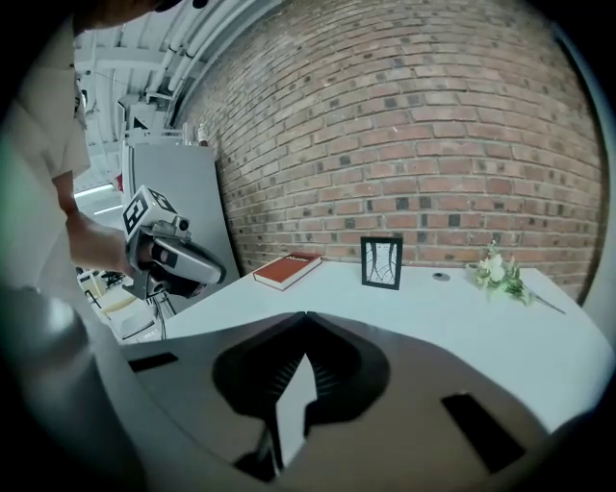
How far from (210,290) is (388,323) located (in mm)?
962

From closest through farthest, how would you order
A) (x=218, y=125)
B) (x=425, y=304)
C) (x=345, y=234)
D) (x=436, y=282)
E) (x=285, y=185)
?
(x=425, y=304)
(x=436, y=282)
(x=345, y=234)
(x=285, y=185)
(x=218, y=125)

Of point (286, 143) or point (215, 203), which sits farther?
point (215, 203)

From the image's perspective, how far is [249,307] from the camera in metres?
0.397

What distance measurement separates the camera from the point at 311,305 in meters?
0.381

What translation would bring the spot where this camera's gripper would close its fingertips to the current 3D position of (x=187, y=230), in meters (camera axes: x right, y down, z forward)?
(-0.200, -0.076, 0.098)

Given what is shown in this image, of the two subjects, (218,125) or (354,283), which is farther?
(218,125)

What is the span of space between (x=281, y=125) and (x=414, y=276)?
82.3 cm

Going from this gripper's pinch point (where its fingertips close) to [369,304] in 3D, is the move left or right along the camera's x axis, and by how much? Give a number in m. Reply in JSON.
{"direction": "right", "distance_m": 0.161}

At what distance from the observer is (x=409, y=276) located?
422 mm

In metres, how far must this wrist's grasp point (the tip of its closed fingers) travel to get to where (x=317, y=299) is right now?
0.315

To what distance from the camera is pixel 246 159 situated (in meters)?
0.723

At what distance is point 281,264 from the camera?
1.965 feet

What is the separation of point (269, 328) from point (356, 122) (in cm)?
62.1

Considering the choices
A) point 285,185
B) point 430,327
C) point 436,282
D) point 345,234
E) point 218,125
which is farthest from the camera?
point 218,125

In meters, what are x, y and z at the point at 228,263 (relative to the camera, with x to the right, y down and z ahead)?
(-0.549, 0.136, 0.918)

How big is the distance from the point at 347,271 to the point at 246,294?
0.375 metres

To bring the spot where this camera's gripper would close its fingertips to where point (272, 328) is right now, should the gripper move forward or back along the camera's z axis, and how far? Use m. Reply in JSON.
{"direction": "back", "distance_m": 0.028}

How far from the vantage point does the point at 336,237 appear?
1.977 ft

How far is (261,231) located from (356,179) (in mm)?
585

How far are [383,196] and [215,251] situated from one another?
3.136 feet

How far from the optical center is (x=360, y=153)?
452mm

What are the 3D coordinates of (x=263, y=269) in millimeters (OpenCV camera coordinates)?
(-189, 106, 581)

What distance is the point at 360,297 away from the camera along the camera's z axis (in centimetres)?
37.7

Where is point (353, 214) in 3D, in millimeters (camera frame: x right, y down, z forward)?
(170, -111, 537)

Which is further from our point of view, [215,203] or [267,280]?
[215,203]

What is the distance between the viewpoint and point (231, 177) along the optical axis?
832 millimetres
